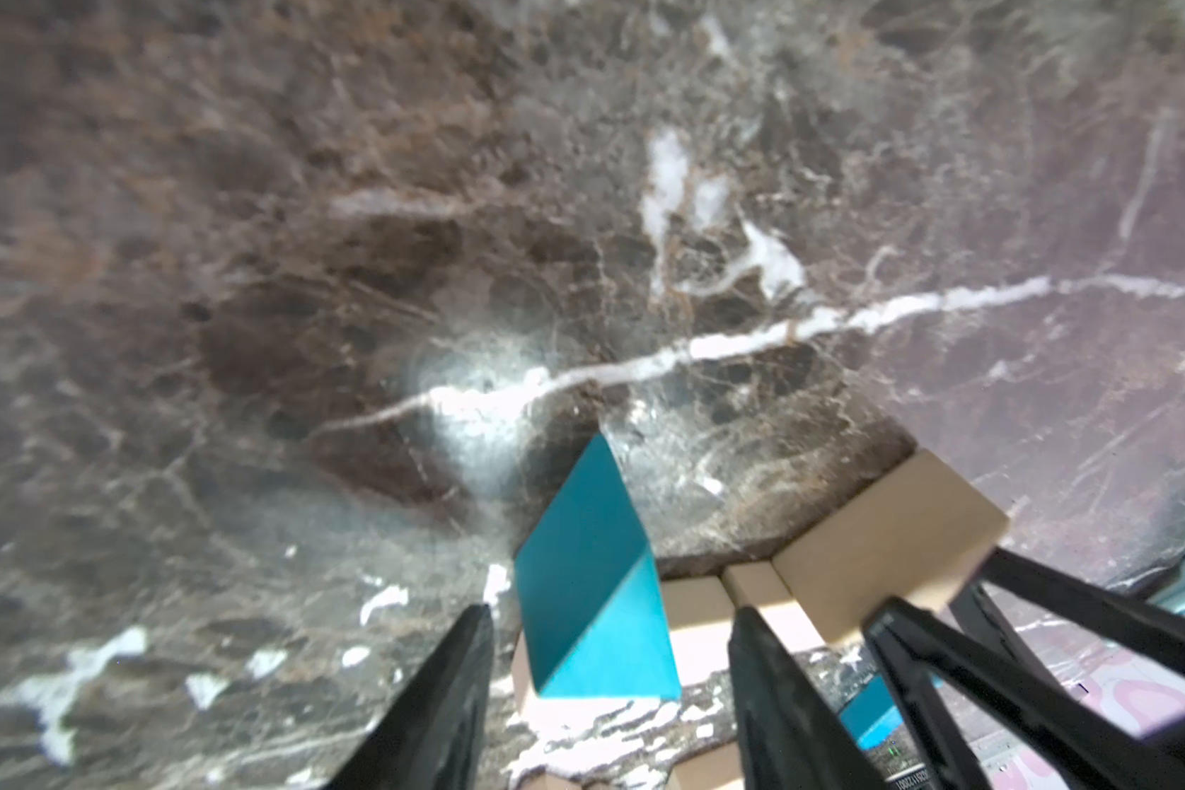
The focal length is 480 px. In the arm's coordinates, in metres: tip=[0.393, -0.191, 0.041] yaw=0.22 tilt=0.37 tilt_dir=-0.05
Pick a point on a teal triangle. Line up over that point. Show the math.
Teal triangle: at (595, 589)
Spot straight below the gripper: (611, 635)
Gap right in the image: about -0.004 m
Gap up in the image: about 0.016 m
Image right, in the arm's axes = (cos(yaw), sin(yaw)) = (cos(0.22), sin(0.22)) = (0.976, 0.218)
Image up, in the arm's axes = (-sin(yaw), cos(yaw)) = (-0.218, 0.976)
Move = gap right * image right + gap up * image up = -0.004 * (0.976, 0.218) + 0.016 * (-0.218, 0.976) = (-0.007, 0.015) m
Target = tip + move = (0.393, -0.191) + (-0.007, 0.015) = (0.386, -0.176) m
Length of the move = sqrt((-0.007)^2 + 0.015^2) = 0.017 m
Lined up to begin with (within 0.02 m)? 0.017 < 0.02, so yes
